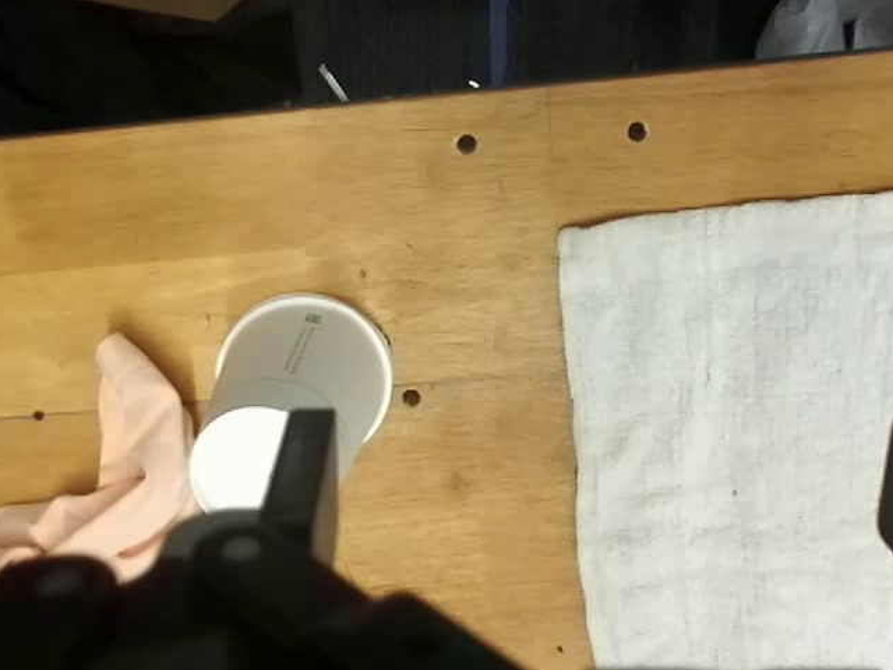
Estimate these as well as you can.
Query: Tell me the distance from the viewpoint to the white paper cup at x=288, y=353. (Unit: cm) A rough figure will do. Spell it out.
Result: forty-seven centimetres
